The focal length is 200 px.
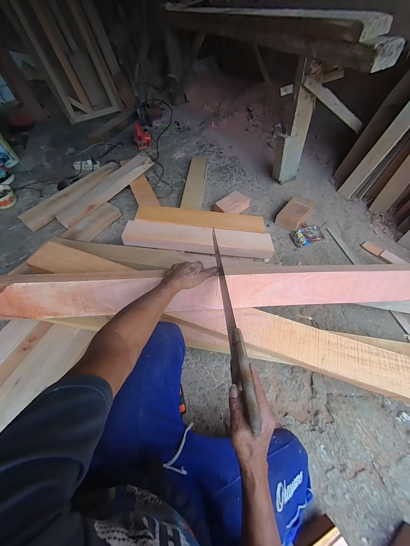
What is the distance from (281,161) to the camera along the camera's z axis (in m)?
1.174

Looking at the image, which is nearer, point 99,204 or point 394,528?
point 394,528

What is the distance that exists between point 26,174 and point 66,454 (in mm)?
2166

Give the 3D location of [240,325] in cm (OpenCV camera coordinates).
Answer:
(11.5, 16.8, 63.9)

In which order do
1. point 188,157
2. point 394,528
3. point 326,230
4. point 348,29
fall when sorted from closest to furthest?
1. point 394,528
2. point 348,29
3. point 326,230
4. point 188,157

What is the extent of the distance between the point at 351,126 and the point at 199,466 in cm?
167.6

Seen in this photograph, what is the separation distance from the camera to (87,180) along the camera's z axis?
1.413 meters

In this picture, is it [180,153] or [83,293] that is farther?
[180,153]

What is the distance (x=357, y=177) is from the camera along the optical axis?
1.129m

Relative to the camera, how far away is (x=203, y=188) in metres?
1.355

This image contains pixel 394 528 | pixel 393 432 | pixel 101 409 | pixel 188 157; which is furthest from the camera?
pixel 188 157

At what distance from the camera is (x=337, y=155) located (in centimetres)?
130.4

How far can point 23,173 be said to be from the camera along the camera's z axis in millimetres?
1606

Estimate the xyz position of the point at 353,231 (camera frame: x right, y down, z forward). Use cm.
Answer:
(79.8, -22.4, 106.6)

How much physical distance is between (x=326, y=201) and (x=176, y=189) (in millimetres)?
961

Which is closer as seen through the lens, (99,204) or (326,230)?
(326,230)

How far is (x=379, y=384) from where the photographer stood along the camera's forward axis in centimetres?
55.4

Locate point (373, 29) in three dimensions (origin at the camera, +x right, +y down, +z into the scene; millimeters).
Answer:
(561, -812, 662)

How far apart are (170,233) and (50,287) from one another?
56.3cm

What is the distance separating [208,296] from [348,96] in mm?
1480

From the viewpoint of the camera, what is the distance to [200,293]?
0.607 meters

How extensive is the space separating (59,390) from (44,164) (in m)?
2.141

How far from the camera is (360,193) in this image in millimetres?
1138
